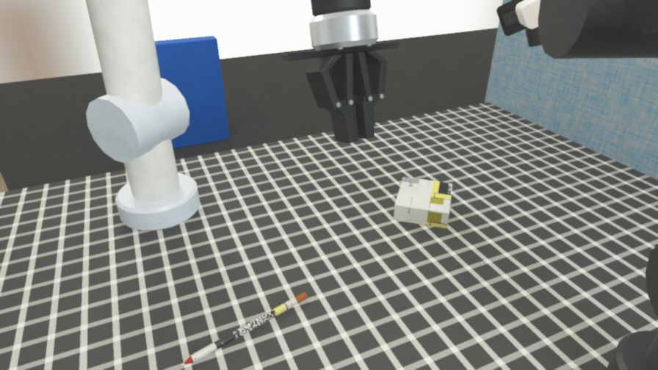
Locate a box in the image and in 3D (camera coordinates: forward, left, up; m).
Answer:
[424,202], at (0.618, -0.131, -0.024)

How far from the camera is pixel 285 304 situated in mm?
480

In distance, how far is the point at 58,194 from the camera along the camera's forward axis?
2.258ft

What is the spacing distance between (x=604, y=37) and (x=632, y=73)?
1.639 ft

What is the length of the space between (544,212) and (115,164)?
2.477 metres

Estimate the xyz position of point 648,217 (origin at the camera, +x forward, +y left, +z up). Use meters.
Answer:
(0.630, -0.448, -0.046)

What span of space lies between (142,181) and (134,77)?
14.0 cm

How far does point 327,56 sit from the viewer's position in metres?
0.413

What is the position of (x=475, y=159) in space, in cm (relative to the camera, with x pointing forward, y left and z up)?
(78.5, -25.6, 4.4)

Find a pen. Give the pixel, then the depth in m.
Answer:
(244, 329), 0.452 m

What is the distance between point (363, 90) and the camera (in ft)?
1.431

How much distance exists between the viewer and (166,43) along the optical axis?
96.83 inches

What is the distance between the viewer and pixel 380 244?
1.902 feet

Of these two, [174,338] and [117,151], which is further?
[117,151]

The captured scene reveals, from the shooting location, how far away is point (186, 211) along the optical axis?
24.39 inches

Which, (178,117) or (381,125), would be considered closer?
(178,117)

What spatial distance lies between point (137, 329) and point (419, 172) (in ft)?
1.575

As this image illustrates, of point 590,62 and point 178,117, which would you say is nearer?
point 178,117

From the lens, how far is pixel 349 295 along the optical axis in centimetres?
50.2
